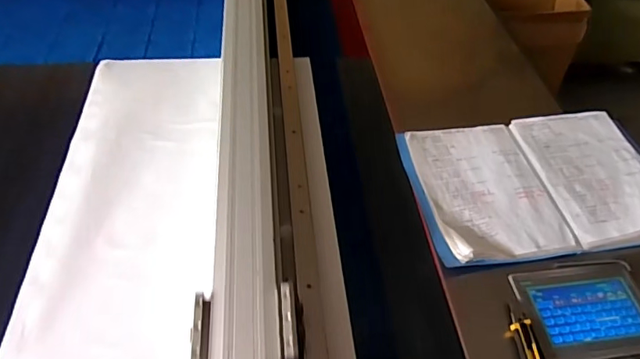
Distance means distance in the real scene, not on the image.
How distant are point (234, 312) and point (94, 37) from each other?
85.5cm

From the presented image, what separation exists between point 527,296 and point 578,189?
25.5cm

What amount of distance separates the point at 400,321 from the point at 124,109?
659 mm

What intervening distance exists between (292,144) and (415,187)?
22.7 centimetres

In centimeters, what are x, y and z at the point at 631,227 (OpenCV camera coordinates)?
(51.0, 7.8, 73.2)

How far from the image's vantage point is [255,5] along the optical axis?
1.03 metres

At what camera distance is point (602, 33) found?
212.9 centimetres

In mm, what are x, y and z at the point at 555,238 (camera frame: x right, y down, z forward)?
(382, 95, 731)

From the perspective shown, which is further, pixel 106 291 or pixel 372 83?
pixel 372 83

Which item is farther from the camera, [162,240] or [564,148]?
[564,148]

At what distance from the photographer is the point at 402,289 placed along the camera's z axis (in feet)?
2.19

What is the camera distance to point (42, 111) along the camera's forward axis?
0.94m

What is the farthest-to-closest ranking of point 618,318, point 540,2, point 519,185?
point 540,2
point 519,185
point 618,318

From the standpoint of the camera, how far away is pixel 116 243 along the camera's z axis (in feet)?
2.42

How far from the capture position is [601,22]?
2110 mm

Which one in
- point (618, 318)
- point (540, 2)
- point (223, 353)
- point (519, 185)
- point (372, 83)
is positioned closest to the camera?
point (223, 353)

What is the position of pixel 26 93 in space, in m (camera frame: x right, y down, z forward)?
(-0.564, -0.166, 0.965)

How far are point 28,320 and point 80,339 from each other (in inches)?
3.00

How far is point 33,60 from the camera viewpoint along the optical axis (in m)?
1.03

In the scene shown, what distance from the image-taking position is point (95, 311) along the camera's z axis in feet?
2.19

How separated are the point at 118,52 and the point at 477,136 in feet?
2.58

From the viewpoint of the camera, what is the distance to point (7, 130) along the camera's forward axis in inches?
35.63

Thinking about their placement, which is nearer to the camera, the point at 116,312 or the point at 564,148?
the point at 116,312
